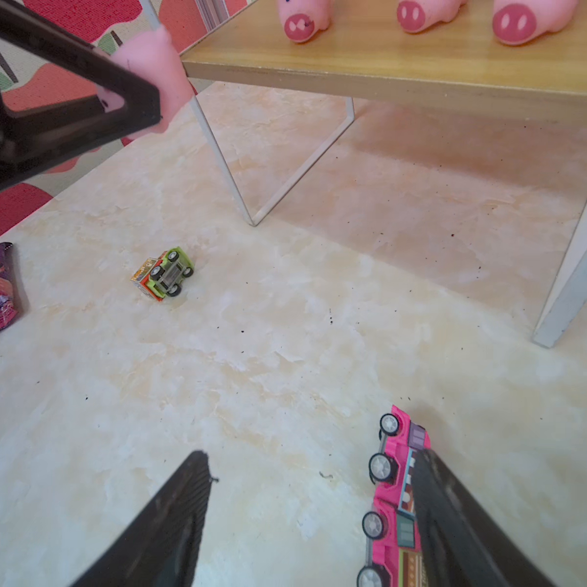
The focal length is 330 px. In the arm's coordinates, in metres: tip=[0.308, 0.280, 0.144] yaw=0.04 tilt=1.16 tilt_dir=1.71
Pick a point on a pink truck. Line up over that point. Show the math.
Pink truck: pixel (393, 488)
Going straight down, the gripper lands at: (360, 523)
Error right in the image ~ 0.023 m
Error up in the image ~ 0.012 m
Image right, in the arm's axes = (cos(yaw), sin(yaw)) = (cos(0.04), sin(0.04)) = (0.999, 0.040)
Image up, in the arm's axes = (-sin(yaw), cos(yaw)) = (-0.040, 0.999)
Move = error right * image right + error up * image up = 0.023 * (0.999, 0.040) + 0.012 * (-0.040, 0.999) = (0.022, 0.013) m
Target = tip + move = (0.308, 0.280) + (0.022, 0.013) = (0.330, 0.293) m
Length of the move = sqrt(0.022**2 + 0.013**2) = 0.026 m
Lined up to begin with (within 0.02 m)? 0.026 >= 0.02, so no
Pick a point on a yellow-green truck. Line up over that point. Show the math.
Yellow-green truck: pixel (165, 273)
Going straight down, the gripper lands at: (360, 523)
Error right in the image ~ -0.171 m
Error up in the image ~ 0.192 m
Image right, in the arm's axes = (cos(yaw), sin(yaw)) = (cos(0.04), sin(0.04)) = (0.999, 0.040)
Image up, in the arm's axes = (-sin(yaw), cos(yaw)) = (-0.040, 0.999)
Move = error right * image right + error up * image up = -0.171 * (0.999, 0.040) + 0.192 * (-0.040, 0.999) = (-0.179, 0.185) m
Target = tip + move = (0.308, 0.280) + (-0.179, 0.185) = (0.129, 0.465) m
Length of the move = sqrt((-0.179)**2 + 0.185**2) = 0.257 m
Lined up to begin with (within 0.02 m)? 0.257 >= 0.02, so no
